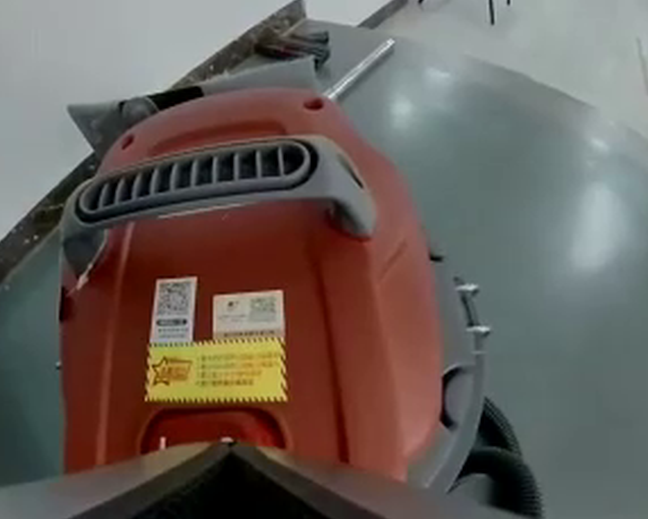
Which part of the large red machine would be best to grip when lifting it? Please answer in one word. Handle
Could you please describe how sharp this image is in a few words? Somewhat blurry, low detail
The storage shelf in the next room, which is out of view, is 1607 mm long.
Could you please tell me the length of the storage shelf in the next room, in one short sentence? The storage shelf is 1607 mm long.
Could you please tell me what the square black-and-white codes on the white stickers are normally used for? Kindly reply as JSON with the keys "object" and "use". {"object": "QR code", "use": "scanning with a device to open a link or read information"}
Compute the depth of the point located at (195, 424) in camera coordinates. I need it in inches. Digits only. 4.4
